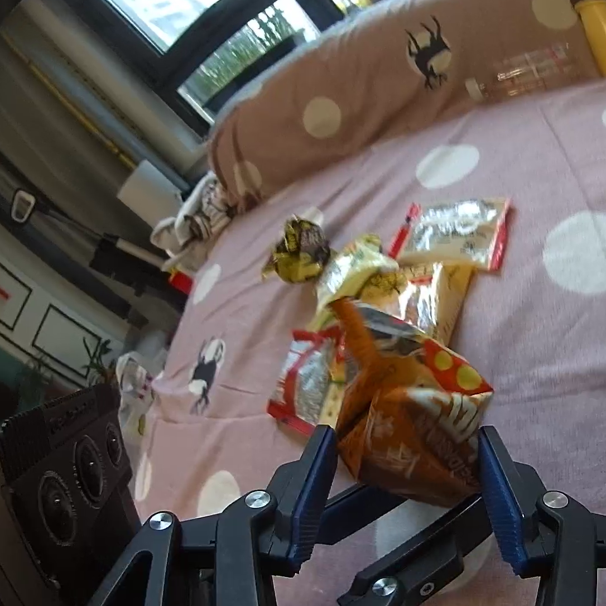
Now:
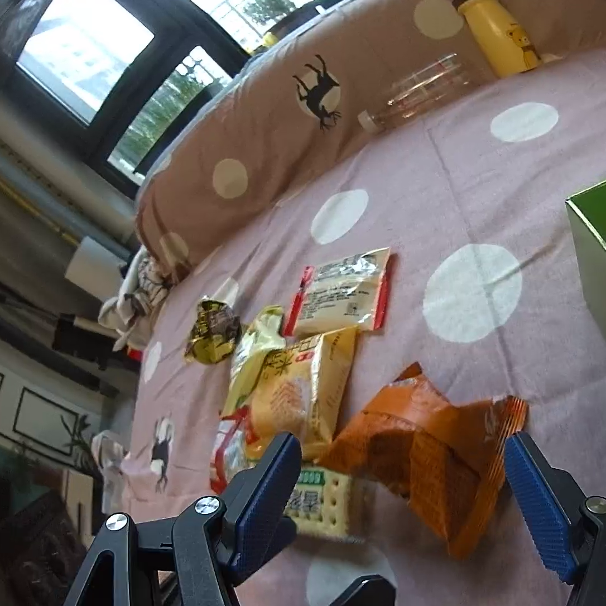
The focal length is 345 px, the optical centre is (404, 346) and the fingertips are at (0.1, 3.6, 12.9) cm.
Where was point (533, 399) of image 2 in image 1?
out of view
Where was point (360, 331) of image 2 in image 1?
[475, 269]
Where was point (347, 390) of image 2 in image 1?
[459, 323]
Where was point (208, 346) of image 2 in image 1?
[292, 264]
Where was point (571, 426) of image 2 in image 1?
out of view
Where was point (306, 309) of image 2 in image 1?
[412, 242]
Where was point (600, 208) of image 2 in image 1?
out of view
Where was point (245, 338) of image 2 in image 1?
[340, 260]
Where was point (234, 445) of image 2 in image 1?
[311, 366]
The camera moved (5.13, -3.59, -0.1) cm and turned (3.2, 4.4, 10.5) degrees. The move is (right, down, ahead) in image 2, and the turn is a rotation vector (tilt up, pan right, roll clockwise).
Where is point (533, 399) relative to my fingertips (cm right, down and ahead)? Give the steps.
Match in image 1: out of view, so can't triangulate
Depth ≈ 15.7 cm
Right of the camera ≈ 6.2 cm
Down from the camera ≈ 2.6 cm
From the fingertips = (right, down, depth) - fingertips = (6.2, 2.6, 15.7) - (0.1, 3.6, 12.9) = (6.1, -1.0, 2.8) cm
Would the fingertips close on that exact spot? no
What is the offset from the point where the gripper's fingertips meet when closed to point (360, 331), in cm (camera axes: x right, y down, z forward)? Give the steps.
Match in image 1: (475, 269)
Lens distortion: small
Without the rotation = (475, 269) rotated by (-3.2, -4.4, -10.5) degrees = (434, 281)
Shift in x = 434 - 360 = 74 px
Pixels from centre = 434 - 404 = 30 px
Depth = (focal length × move right - pixels from centre × move ahead) / shift = (345 × 5.13 - 30 × (-0.1)) / 74 = (1769.85 - (-3)) / 74 = 1772.85 / 74 = 24.0 cm
Right of the camera = (x - centre x) × depth / focal length = (360 - 404) × 24.0 / 345 = -3.1 cm
Down from the camera = (y - centre y) × depth / focal length = (331 - 346) × 24.0 / 345 = -1.0 cm
From the fingertips = (right, down, depth) - fingertips = (-3.1, -1.0, 24.0) - (0.1, 3.6, 12.9) = (-3.2, -4.6, 11.1) cm
Would the fingertips close on that exact spot? no
